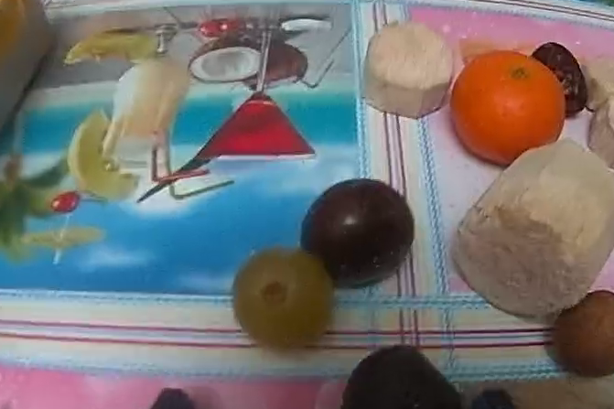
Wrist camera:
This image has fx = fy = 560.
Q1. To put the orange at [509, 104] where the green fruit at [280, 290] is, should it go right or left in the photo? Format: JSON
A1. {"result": "left"}

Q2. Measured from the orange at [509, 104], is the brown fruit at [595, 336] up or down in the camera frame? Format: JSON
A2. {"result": "down"}

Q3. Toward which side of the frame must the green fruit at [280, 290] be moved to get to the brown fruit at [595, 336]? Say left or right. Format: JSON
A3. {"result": "right"}

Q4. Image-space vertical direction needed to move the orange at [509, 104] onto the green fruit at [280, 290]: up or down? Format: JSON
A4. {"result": "down"}

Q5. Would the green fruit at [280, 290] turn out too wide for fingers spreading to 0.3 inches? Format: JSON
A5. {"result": true}

